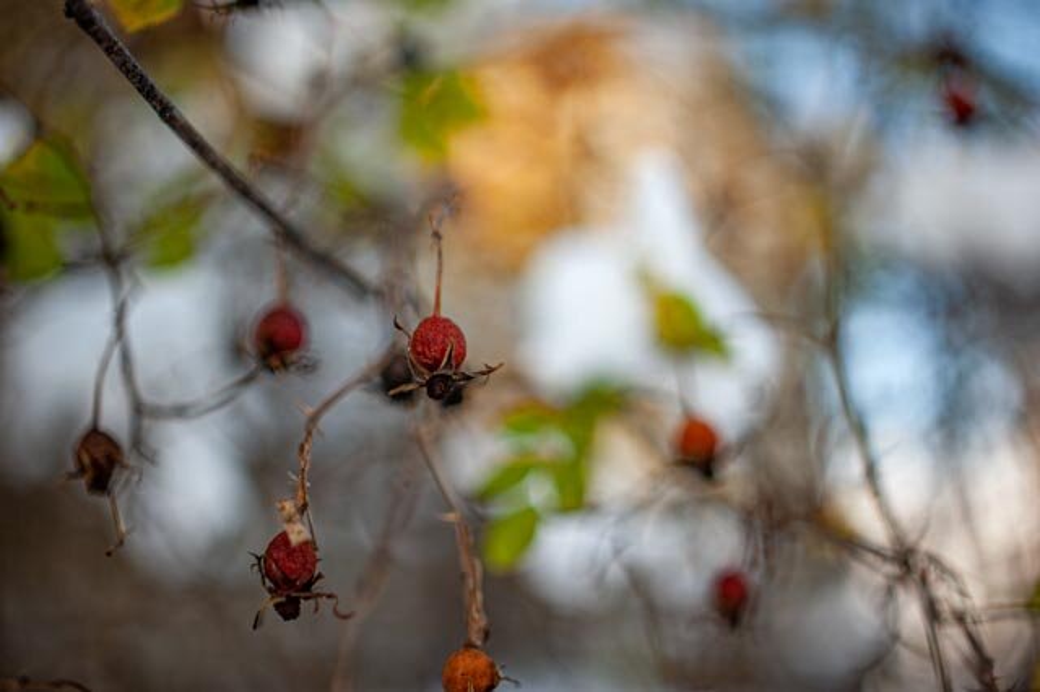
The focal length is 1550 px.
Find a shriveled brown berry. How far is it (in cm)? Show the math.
Pixel: (98, 460)
Endpoints: (96, 494), (98, 429)
Apparent span = √((98 − 96)² + (494 − 429)²) = 65 px
Physical span ≈ 1.4 cm
Distance from the camera = focal length × physical span / apparent span = 1550 × 1.4 / 65 = 33.4 cm
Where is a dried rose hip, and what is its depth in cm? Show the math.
Pixel: (437, 351)
Endpoints: (431, 220), (442, 403)
Apparent span = √((442 − 431)² + (403 − 220)²) = 183 px
Physical span ≈ 3.7 cm
Distance from the camera = focal length × physical span / apparent span = 1550 × 3.7 / 183 = 31.3 cm
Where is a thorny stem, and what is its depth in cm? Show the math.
Pixel: (463, 551)
Endpoints: (421, 424), (483, 645)
Apparent span = √((483 − 421)² + (645 − 424)²) = 230 px
Physical span ≈ 4.7 cm
Distance from the camera = focal length × physical span / apparent span = 1550 × 4.7 / 230 = 31.7 cm
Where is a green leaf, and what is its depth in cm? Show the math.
Pixel: (437, 109)
Endpoints: (411, 147), (462, 73)
Apparent span = √((462 − 411)² + (147 − 73)²) = 90 px
Physical span ≈ 2.5 cm
Distance from the camera = focal length × physical span / apparent span = 1550 × 2.5 / 90 = 43.1 cm
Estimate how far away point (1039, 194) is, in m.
0.62
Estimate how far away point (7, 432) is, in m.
0.55
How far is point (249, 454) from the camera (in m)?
0.56
